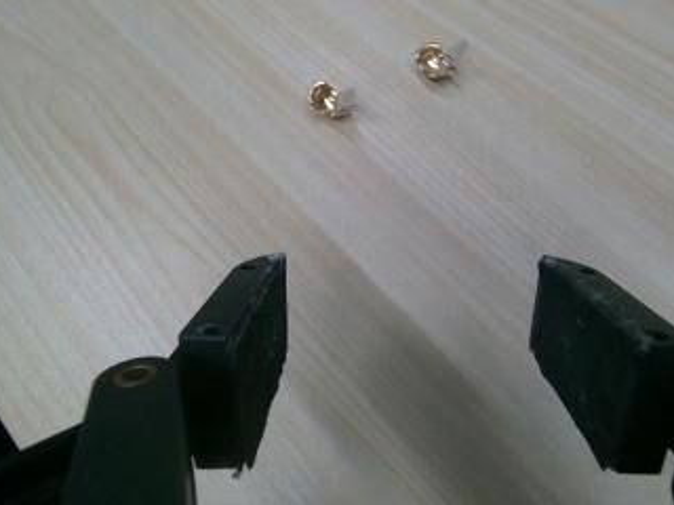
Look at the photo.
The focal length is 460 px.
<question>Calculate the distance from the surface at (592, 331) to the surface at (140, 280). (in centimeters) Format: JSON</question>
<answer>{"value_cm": 12.8}</answer>
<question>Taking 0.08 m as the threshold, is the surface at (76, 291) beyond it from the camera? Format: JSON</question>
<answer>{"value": true}</answer>
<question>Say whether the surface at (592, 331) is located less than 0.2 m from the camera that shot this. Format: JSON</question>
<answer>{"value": true}</answer>
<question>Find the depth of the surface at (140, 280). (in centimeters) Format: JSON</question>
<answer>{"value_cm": 14.8}</answer>
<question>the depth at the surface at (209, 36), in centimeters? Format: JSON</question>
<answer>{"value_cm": 17.0}</answer>
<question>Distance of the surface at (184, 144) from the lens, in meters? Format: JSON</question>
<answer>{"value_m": 0.159}</answer>
